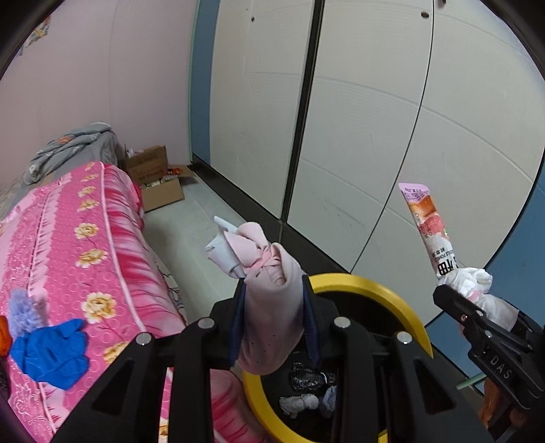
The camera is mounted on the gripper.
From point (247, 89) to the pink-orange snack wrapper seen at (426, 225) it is 93 cm.
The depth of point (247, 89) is 78 cm.
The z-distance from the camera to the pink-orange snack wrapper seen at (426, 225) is 16 cm.
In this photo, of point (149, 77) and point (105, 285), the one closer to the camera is point (105, 285).
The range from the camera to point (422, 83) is 31 cm.
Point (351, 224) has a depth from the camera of 67 cm.
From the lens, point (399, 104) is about 39 cm away.
